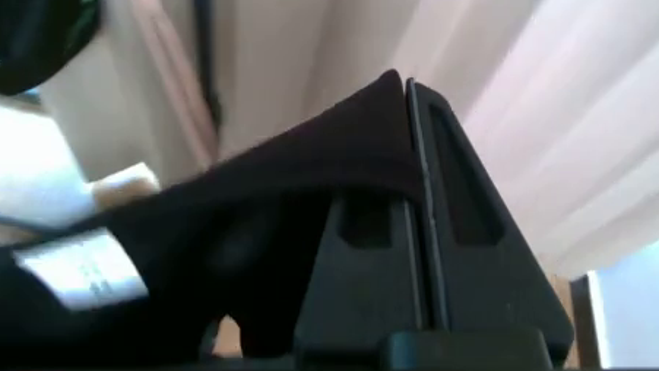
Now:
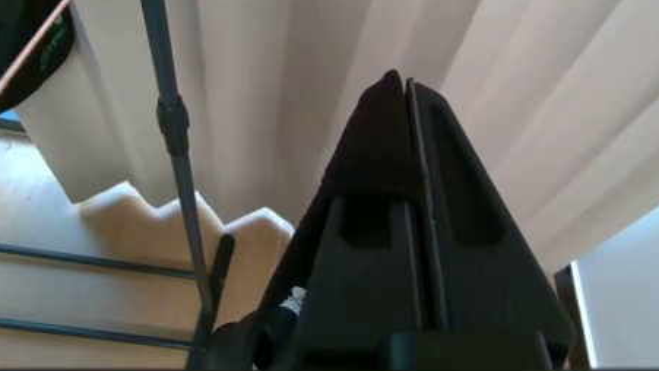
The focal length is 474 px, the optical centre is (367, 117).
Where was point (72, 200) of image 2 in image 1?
[86, 179]
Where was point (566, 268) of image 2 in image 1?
[583, 276]
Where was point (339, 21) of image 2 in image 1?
[381, 18]
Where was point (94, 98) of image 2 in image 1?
[118, 80]
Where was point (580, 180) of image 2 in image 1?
[607, 193]
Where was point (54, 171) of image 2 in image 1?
[72, 151]
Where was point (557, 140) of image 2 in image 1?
[590, 153]
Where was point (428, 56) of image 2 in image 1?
[468, 63]
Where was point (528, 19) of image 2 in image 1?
[580, 29]
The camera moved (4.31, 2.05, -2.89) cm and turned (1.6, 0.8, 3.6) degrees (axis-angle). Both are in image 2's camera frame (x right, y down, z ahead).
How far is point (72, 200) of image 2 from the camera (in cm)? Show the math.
Same point in image 1: (86, 179)
Lens distortion: small
Corrected for the turn = (86, 179) rotated by (-1.6, -0.8, -3.6) degrees = (81, 211)
Shift in y = 211 - 200 = 11 px
Pixels from centre = 211 - 117 = 94 px
Depth = (focal length × move down - pixels from centre × move ahead) / shift = (474 × 2.05 - 94 × (-2.89)) / 11 = (971.7 - (-271.66)) / 11 = 1243.36 / 11 = 113.0 cm
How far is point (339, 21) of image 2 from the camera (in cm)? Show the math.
Same point in image 1: (381, 18)
Lens distortion: small
Corrected for the turn = (381, 18) rotated by (-1.6, -0.8, -3.6) degrees = (369, 31)
Shift in x = 369 - 339 = 30 px
Pixels from centre = 369 - 367 = 2 px
Depth = (focal length × move right - pixels from centre × move ahead) / shift = (474 × 4.31 - 2 × (-2.89)) / 30 = (2042.94 - (-5.78)) / 30 = 2048.72 / 30 = 68.3 cm
